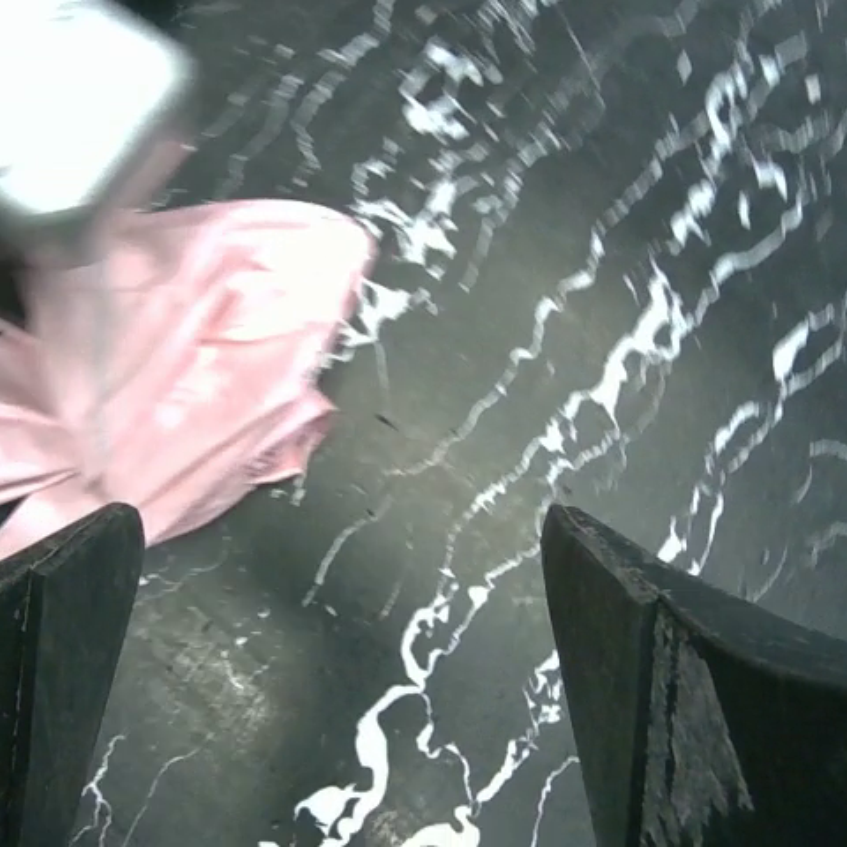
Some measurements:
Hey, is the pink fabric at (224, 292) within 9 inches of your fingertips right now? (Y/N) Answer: Y
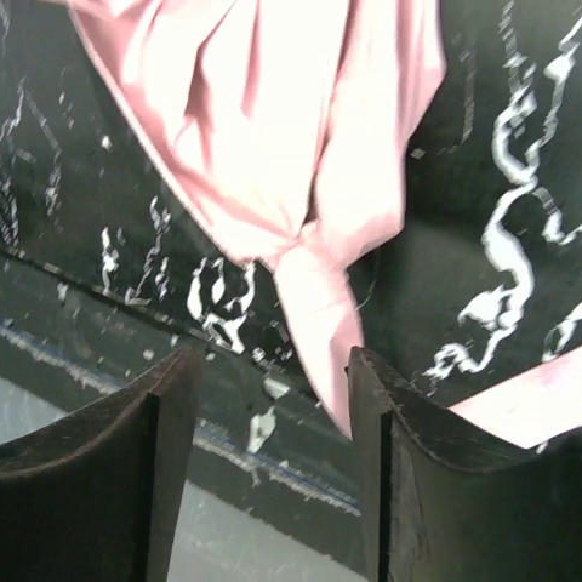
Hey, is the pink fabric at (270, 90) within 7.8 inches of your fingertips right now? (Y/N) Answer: Y
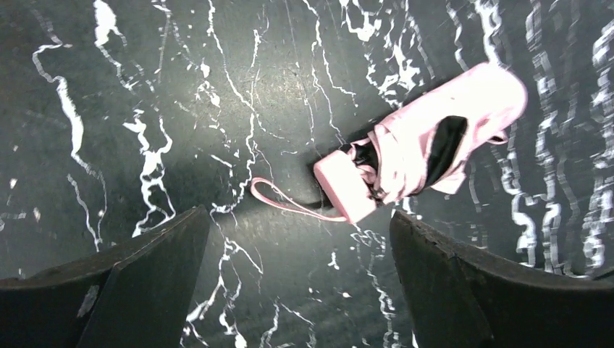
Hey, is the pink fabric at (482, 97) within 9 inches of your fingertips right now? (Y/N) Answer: Y
